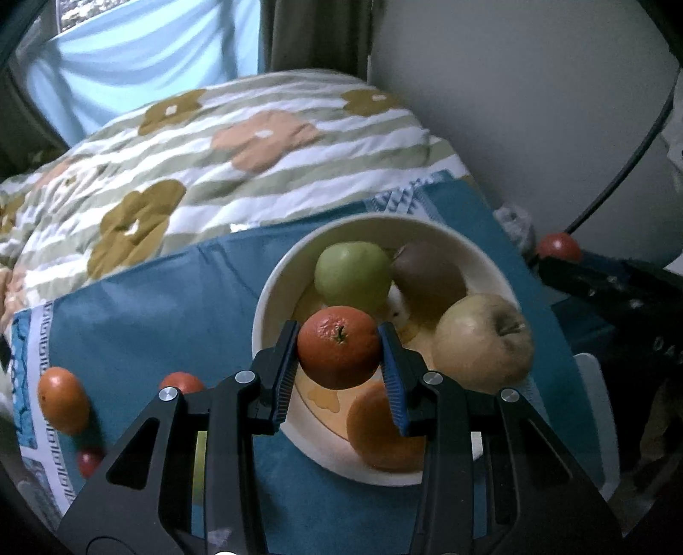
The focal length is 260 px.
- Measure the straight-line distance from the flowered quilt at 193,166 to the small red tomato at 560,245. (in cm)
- Roughly 68.2cm in a straight line.
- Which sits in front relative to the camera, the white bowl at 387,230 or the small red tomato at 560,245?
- The nearer one is the small red tomato.
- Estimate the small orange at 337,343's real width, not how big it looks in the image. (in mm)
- Approximately 33mm.
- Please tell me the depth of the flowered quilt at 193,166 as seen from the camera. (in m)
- Its depth is about 0.538m.
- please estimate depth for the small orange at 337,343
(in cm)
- Roughly 9.7cm from the viewpoint.
